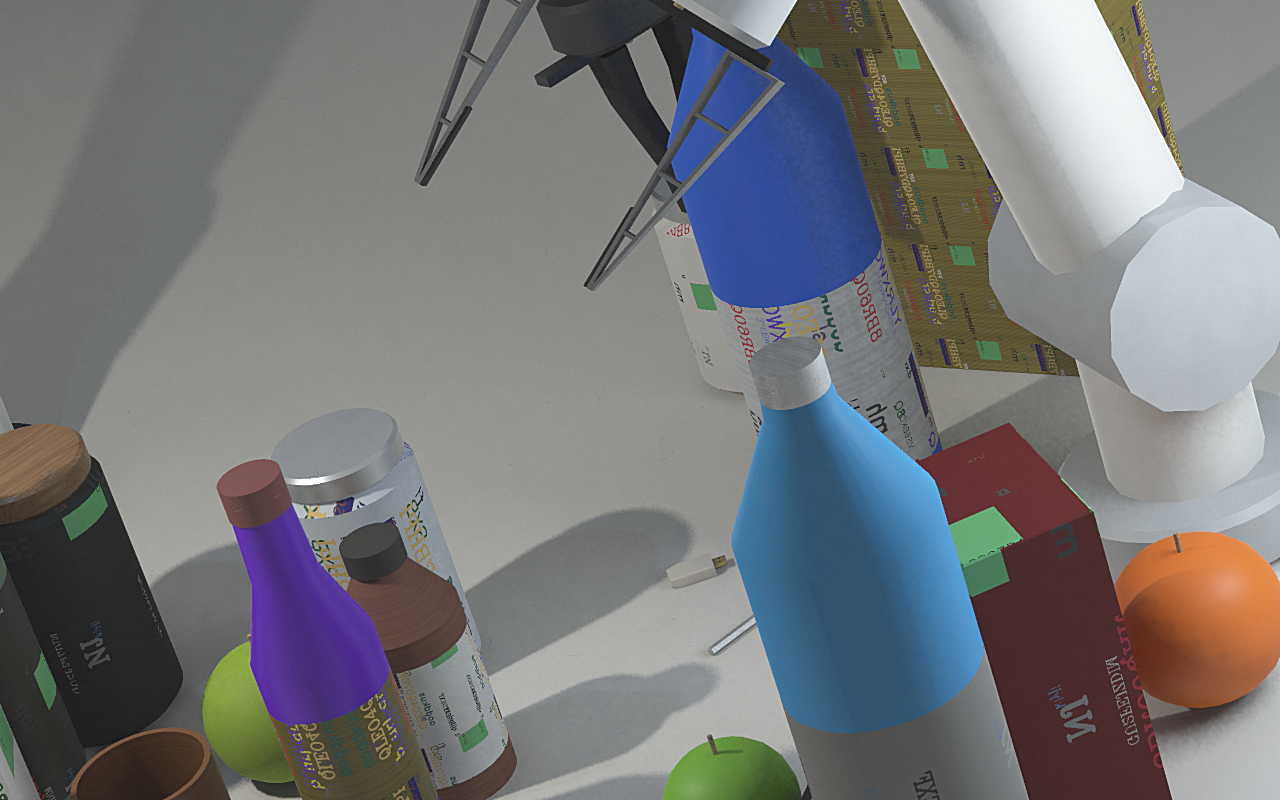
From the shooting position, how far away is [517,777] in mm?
2149

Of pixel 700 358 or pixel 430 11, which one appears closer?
pixel 700 358

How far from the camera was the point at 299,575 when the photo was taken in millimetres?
2002

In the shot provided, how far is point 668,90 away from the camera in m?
2.766

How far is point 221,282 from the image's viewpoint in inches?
106.71

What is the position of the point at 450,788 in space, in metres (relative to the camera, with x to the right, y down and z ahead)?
(-0.091, 0.187, 2.132)

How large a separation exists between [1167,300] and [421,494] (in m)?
0.393

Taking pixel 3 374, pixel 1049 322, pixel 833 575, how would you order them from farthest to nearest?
pixel 3 374 → pixel 1049 322 → pixel 833 575

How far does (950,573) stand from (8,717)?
1.794 ft

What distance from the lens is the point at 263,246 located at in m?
2.737

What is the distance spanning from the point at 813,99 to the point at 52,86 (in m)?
1.047

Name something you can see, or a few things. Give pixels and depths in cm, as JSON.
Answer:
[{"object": "box", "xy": [1048, 622], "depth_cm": 189.7}]

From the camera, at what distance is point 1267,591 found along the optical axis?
6.582 feet

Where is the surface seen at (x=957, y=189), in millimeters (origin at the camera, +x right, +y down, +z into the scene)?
(165, -109, 2295)

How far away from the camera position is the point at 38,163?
294.3cm

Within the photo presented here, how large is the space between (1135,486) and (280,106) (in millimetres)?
940

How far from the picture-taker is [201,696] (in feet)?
7.538

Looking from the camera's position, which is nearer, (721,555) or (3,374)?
(721,555)
